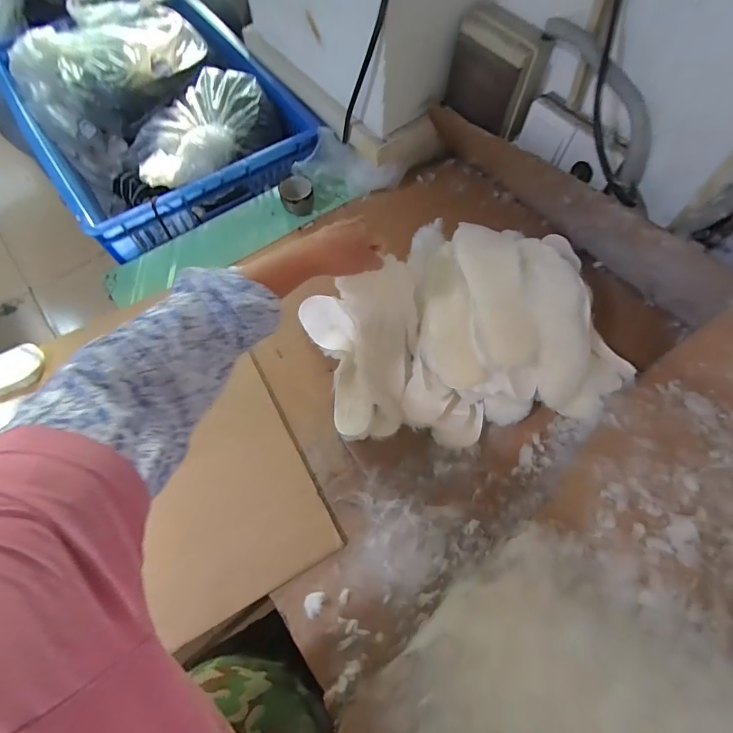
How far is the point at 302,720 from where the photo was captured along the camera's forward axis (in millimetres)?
397

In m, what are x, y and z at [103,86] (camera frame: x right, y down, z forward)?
(-0.528, -0.563, 0.771)

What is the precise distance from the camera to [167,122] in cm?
78.8

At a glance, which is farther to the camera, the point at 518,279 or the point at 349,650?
the point at 518,279

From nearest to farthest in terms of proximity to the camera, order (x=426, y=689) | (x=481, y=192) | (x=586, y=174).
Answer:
(x=426, y=689), (x=586, y=174), (x=481, y=192)

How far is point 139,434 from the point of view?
27.0 centimetres

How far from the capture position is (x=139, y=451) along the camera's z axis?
0.837ft

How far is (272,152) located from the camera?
2.370 ft

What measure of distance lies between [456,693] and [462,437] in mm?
280

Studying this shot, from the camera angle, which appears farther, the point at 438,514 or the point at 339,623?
the point at 438,514

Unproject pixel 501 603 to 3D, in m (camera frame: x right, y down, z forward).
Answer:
(0.151, 0.265, 0.429)

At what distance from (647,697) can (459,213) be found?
2.388 feet

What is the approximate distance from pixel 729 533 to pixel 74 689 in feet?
2.01

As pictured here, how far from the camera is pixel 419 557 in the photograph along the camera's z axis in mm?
485

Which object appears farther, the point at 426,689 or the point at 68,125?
the point at 68,125

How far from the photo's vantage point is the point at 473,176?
79.1 cm

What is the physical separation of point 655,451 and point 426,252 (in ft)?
1.32

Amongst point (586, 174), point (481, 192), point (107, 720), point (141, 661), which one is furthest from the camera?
point (481, 192)

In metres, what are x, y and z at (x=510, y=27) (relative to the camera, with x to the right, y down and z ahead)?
(0.214, -0.503, 0.569)

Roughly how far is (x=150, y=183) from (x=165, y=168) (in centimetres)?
6.0

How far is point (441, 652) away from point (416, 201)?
2.328 feet

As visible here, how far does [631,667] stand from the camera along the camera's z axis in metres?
0.41

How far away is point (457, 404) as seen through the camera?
542 millimetres
